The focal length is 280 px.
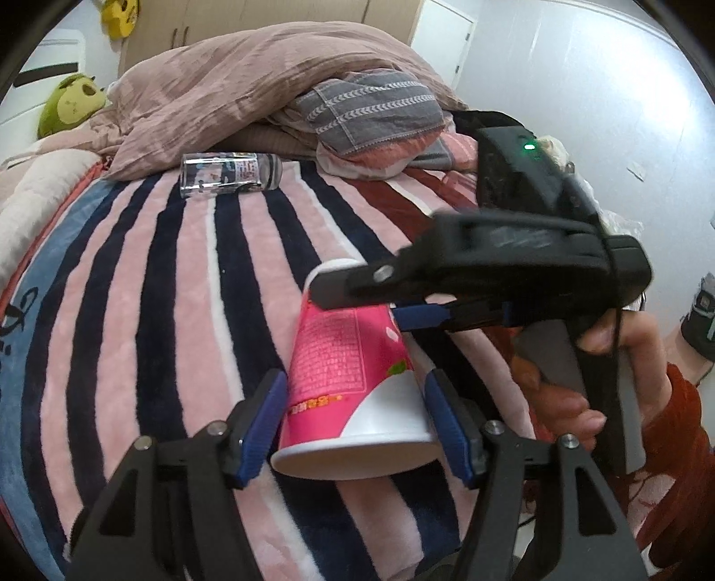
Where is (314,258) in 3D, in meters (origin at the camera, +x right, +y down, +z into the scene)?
(-0.040, -0.042, 0.259)

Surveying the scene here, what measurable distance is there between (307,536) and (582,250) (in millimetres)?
180

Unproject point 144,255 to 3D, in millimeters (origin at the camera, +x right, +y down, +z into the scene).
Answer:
(-204, -45, 204)

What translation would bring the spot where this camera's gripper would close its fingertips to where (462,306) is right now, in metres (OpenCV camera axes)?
(0.072, -0.032, 0.045)

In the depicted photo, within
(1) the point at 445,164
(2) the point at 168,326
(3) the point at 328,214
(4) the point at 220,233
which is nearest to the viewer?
(2) the point at 168,326

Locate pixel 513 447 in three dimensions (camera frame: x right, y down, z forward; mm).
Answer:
(47, 44, 65)

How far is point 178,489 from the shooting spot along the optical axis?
0.320ft

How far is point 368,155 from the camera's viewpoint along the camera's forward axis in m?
0.403

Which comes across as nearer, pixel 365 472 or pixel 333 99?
pixel 365 472

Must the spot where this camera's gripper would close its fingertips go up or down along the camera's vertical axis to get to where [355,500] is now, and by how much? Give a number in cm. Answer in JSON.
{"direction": "down", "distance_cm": 7.5}

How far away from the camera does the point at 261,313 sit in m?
0.197

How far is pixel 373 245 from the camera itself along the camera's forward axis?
282 mm

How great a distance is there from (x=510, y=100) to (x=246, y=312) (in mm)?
2766

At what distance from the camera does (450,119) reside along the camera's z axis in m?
0.706

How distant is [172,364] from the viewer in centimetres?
14.6

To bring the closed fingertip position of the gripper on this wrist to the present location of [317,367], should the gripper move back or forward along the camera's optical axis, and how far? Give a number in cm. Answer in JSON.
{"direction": "back", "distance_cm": 1.8}

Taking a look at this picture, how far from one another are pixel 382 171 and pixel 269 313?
0.344 meters

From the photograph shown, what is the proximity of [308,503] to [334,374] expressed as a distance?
0.082m

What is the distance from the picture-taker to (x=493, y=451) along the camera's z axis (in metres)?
0.067

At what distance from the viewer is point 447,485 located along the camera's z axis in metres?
0.137

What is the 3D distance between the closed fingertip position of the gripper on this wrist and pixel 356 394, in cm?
3.1

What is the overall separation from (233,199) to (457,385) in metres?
0.334

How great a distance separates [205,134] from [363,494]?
525 mm

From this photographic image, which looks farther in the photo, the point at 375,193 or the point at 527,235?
the point at 375,193

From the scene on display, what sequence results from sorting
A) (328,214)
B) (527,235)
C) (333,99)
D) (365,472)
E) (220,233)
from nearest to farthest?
(527,235)
(365,472)
(220,233)
(328,214)
(333,99)

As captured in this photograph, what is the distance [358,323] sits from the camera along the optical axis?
125 millimetres

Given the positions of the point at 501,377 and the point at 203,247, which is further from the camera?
the point at 203,247
